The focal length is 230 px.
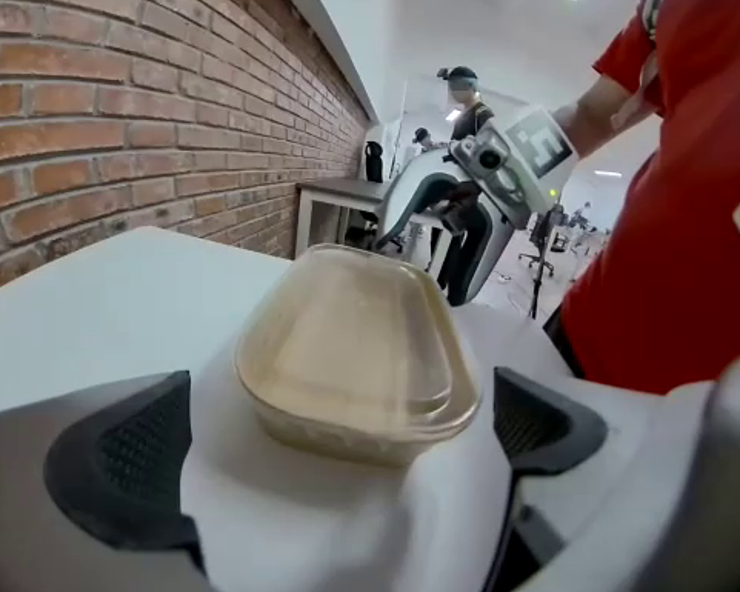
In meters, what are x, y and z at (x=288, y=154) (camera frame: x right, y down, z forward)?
(-0.357, -0.619, 0.871)

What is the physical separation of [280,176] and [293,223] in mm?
310

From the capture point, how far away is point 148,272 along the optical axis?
0.662 feet

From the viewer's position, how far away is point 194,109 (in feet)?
1.162

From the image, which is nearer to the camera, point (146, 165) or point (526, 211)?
point (526, 211)

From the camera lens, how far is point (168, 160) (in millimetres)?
353

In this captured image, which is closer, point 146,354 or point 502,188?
point 146,354

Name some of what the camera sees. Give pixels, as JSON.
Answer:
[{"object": "container", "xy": [359, 359]}]

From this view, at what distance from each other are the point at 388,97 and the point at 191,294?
10.395 feet

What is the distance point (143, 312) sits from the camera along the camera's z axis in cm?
15.9

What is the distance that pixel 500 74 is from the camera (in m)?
1.915

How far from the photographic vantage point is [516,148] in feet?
0.519

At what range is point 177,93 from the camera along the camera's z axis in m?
0.290

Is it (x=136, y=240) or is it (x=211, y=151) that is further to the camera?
(x=211, y=151)

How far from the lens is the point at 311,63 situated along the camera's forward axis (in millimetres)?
738

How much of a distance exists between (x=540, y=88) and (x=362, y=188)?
3046 millimetres

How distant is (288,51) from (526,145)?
3.224 ft

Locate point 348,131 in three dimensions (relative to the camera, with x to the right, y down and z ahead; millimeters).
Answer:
(-166, -1367, 1643)
